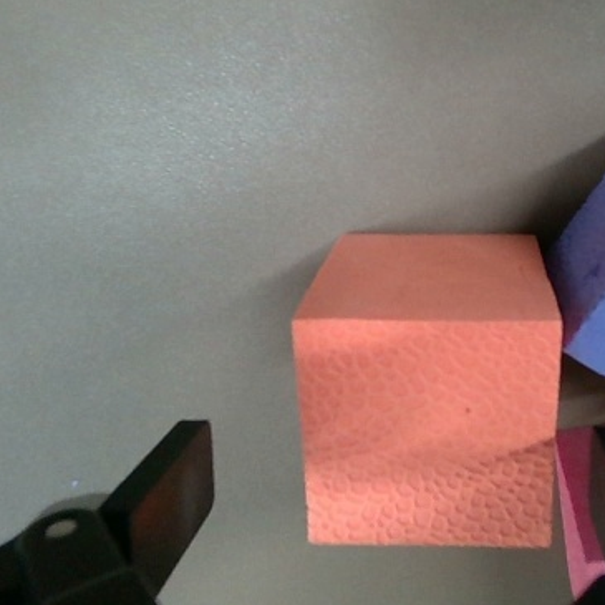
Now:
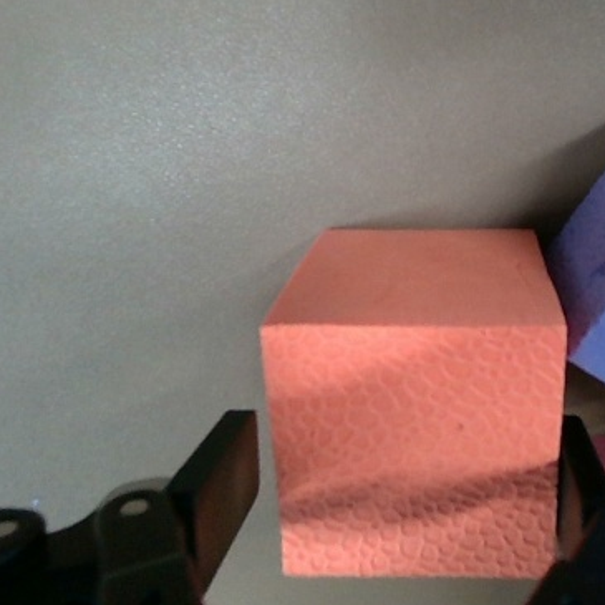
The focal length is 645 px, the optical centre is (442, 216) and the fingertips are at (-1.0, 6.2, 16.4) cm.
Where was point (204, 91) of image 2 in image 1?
[235, 108]
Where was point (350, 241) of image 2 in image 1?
[368, 244]
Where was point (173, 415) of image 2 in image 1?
[201, 403]
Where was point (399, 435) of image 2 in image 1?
[412, 418]
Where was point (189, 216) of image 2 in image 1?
[220, 221]
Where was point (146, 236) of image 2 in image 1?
[180, 239]
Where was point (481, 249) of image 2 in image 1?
[487, 252]
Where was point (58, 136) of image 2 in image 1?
[102, 148]
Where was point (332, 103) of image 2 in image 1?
[351, 119]
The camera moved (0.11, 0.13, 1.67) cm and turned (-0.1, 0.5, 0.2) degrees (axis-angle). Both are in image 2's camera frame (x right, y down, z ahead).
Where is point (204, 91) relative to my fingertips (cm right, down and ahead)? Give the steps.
In image 1: (235, 108)
Lens distortion: small
Corrected for the turn = (235, 108) rotated by (0.1, -0.5, -0.2) degrees = (228, 107)
Shift in x = 228 - 204 = 24 px
Pixels from centre = 228 - 442 = -214 px
Depth = (focal length * move right - pixels from centre * move ahead) / shift = (645 * 0.11 - (-214) * 1.67) / 24 = (70.95 - (-357.38)) / 24 = 428.33 / 24 = 17.8 cm
Right of the camera = (x - centre x) * depth / focal length = (204 - 442) * 17.8 / 645 = -6.6 cm
Down from the camera = (y - centre y) * depth / focal length = (91 - 216) * 17.8 / 645 = -3.4 cm
From the fingertips = (right, down, depth) - fingertips = (-6.6, -3.4, 17.8) - (-1.0, 6.2, 16.4) = (-5.6, -9.6, 1.4) cm
Is that point where the fingertips would close? no
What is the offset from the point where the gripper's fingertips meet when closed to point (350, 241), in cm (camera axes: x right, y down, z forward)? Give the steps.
In image 1: (368, 244)
Lens distortion: small, but the parallax is too slight for a reliable depth
Depth: about 17.1 cm
Right of the camera = (x - centre x) * depth / focal length = (350 - 442) * 17.1 / 645 = -2.4 cm
Down from the camera = (y - centre y) * depth / focal length = (241 - 216) * 17.1 / 645 = 0.7 cm
From the fingertips = (right, down, depth) - fingertips = (-2.4, 0.7, 17.1) - (-1.0, 6.2, 16.4) = (-1.4, -5.5, 0.7) cm
Is that point where the fingertips would close? no
